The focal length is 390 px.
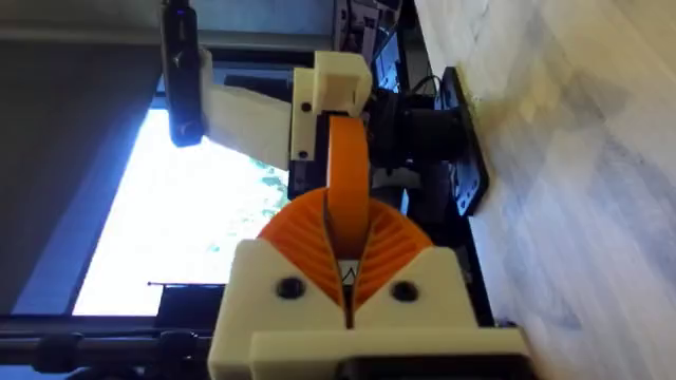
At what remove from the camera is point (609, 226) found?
0.229 m

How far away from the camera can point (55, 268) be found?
193.3cm

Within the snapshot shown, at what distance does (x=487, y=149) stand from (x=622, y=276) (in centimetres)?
20.5

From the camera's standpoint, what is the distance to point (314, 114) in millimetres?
283

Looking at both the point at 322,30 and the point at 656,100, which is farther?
the point at 322,30

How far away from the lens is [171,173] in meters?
2.302

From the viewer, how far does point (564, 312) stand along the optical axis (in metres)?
0.270

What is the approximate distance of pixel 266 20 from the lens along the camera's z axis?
8.290ft

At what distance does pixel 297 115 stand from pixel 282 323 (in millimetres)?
203

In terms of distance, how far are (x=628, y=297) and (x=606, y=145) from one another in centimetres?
8.8

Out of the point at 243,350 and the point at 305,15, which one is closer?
the point at 243,350

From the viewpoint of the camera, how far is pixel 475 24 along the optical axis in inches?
17.43

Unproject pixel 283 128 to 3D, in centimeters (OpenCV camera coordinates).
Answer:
(-4.9, -4.7, 31.9)

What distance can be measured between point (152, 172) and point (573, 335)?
239.2 centimetres

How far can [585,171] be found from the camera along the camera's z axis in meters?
0.251

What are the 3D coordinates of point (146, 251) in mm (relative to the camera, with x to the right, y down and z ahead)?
(-1079, 370, 2117)

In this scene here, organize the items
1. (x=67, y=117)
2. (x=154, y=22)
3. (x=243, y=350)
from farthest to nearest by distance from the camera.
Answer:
(x=154, y=22), (x=67, y=117), (x=243, y=350)

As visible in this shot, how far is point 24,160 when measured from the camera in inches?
83.55

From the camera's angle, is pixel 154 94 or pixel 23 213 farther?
pixel 154 94

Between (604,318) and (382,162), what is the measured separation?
263mm

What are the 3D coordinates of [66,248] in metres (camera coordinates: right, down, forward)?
(-1.419, 0.330, 1.974)

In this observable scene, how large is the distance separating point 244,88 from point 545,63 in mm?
252

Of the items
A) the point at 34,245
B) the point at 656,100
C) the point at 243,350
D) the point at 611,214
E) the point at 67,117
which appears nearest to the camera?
the point at 243,350
